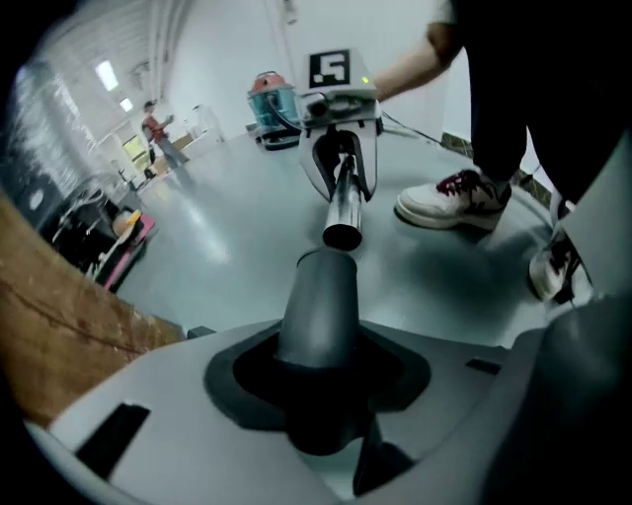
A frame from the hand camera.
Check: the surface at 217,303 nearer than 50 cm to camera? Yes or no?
Yes.
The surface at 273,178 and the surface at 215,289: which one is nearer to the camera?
The surface at 215,289.
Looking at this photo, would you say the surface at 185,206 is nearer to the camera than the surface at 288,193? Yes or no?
No.
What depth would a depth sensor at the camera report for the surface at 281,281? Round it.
23 cm.
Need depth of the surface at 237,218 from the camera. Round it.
35 cm.
